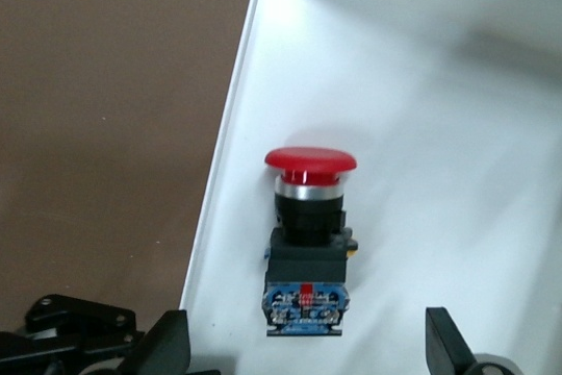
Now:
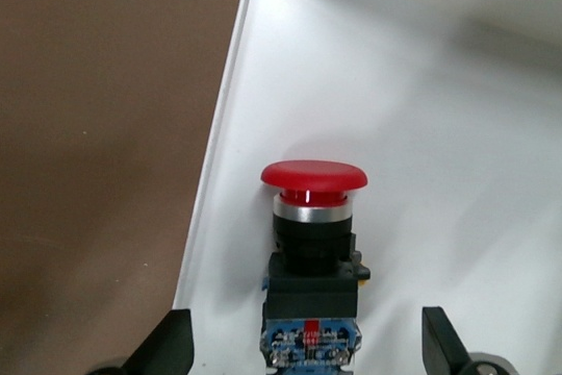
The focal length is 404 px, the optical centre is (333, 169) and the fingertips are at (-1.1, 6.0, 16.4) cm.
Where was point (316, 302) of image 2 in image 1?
[311, 268]
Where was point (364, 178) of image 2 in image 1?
[354, 162]
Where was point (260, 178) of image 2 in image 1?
[264, 161]
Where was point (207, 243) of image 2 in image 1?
[217, 217]
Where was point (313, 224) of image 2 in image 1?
[309, 201]
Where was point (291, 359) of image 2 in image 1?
[289, 317]
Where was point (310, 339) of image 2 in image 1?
[305, 300]
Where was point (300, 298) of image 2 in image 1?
[297, 265]
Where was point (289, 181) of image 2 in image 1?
[289, 164]
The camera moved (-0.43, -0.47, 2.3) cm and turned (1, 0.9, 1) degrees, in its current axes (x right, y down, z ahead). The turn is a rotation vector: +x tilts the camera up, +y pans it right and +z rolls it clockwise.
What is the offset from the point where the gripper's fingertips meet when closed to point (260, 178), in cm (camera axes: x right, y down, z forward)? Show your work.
Match in image 1: (264, 161)
Lens distortion: small
Without the rotation = (264, 161) rotated by (-1, -0.9, -1) degrees = (257, 169)
Disparity in y = 169 - 178 = -9 px, too small to triangulate
Estimated depth ≈ 16.4 cm
Right of the camera = (x - centre x) · depth / focal length = (260 - 333) · 16.4 / 404 = -3.0 cm
Down from the camera = (y - centre y) · depth / focal length = (178 - 169) · 16.4 / 404 = 0.4 cm
From the fingertips = (right, down, depth) - fingertips = (-3.0, 0.4, 16.4) - (-1.1, 6.0, 16.4) = (-1.9, -5.6, 0.0) cm
Between the fingers? no
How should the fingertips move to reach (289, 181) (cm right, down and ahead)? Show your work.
Match in image 1: (289, 164)
Lens distortion: small
Without the rotation = (289, 164) rotated by (-1, -0.9, -1) degrees = (283, 172)
Disparity in y = 172 - 181 = -9 px, too small to triangulate
Estimated depth ≈ 15.5 cm
Right of the camera = (x - centre x) · depth / focal length = (289 - 333) · 15.5 / 404 = -1.7 cm
Down from the camera = (y - centre y) · depth / focal length = (181 - 169) · 15.5 / 404 = 0.5 cm
From the fingertips = (right, down, depth) - fingertips = (-1.7, 0.5, 15.5) - (-1.1, 6.0, 16.4) = (-0.6, -5.5, -0.9) cm
Between the fingers? no
